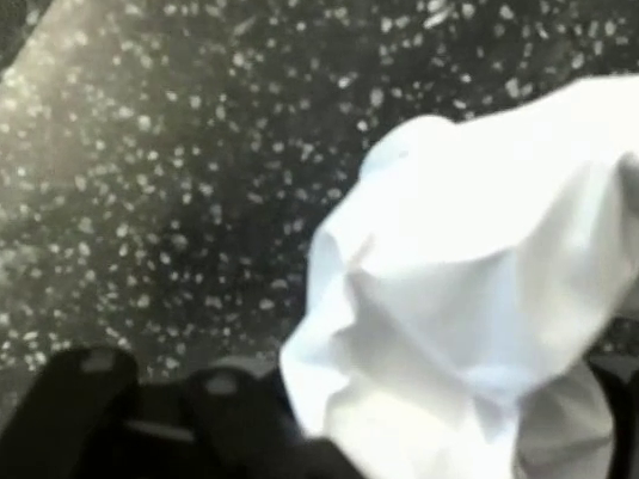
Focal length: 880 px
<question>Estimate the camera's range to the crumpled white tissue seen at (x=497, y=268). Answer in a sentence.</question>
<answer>The range from the camera to the crumpled white tissue seen at (x=497, y=268) is 11.7 cm.</answer>
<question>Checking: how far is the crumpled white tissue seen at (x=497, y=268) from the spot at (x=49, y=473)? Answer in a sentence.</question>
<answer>The distance of the crumpled white tissue seen at (x=497, y=268) from the spot at (x=49, y=473) is about 6.1 cm.</answer>
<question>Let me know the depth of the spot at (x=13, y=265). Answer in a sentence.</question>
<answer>Measured from the camera, the spot at (x=13, y=265) is 16.1 cm away.</answer>
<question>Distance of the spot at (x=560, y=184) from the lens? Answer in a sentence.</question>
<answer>The estimated depth of the spot at (x=560, y=184) from the camera is 11.7 cm.</answer>
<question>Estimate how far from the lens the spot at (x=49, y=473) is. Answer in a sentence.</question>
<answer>Seen from the camera, the spot at (x=49, y=473) lies at a depth of 9.7 cm.</answer>
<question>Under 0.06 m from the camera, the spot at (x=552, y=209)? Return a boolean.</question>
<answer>false</answer>
